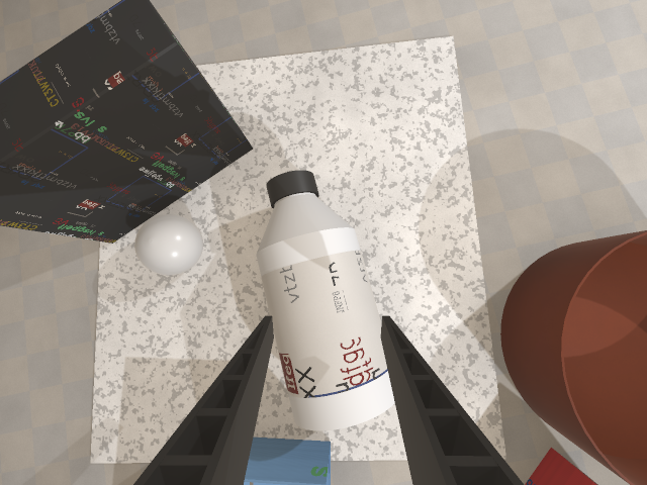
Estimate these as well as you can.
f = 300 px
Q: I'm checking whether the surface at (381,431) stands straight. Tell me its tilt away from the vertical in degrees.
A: 90 deg
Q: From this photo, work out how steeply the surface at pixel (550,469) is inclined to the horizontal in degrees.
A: 90 deg
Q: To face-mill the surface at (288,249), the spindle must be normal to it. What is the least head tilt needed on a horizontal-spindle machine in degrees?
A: 78 deg
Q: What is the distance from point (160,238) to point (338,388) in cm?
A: 13.0 centimeters
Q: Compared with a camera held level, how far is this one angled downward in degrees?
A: 81 deg
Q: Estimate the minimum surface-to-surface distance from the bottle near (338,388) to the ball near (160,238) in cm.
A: 4.3 centimeters
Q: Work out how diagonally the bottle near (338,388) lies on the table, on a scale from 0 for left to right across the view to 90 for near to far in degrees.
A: 75 deg
